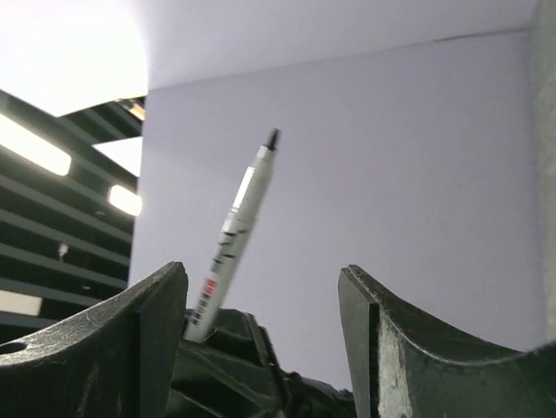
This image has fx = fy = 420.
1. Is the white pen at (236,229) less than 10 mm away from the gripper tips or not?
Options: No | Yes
No
